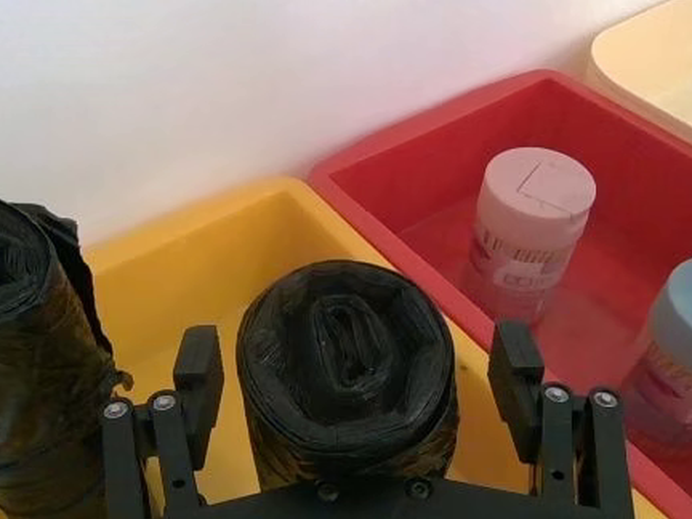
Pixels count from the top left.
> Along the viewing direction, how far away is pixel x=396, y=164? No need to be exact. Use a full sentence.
The distance from the camera to pixel x=396, y=164 is 34 centimeters.
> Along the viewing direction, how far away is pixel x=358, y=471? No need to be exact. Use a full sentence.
The distance from the camera to pixel x=358, y=471 is 13 centimeters.
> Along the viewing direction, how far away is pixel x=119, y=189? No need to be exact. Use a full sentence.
The distance from the camera to pixel x=119, y=189 is 26 centimeters.
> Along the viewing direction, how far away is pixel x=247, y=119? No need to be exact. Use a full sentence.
The distance from the camera to pixel x=247, y=119 is 28 centimeters.
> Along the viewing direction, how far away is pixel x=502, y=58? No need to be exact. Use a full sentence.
The distance from the camera to pixel x=502, y=58 is 38 centimeters.
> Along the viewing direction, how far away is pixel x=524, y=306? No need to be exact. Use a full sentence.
The distance from the camera to pixel x=524, y=306 is 32 centimeters.
